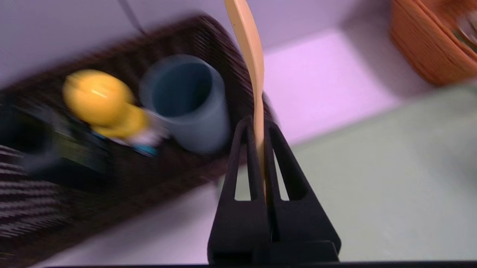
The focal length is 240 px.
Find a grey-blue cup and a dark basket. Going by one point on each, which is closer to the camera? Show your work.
Grey-blue cup: pixel (181, 92), depth ≈ 26.3 cm
Dark basket: pixel (154, 179), depth ≈ 31.4 cm
Comparison: 26.3 < 31.4
Closer to the camera: grey-blue cup
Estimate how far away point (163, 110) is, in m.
0.246
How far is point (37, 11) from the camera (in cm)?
22.4
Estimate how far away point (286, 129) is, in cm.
33.0
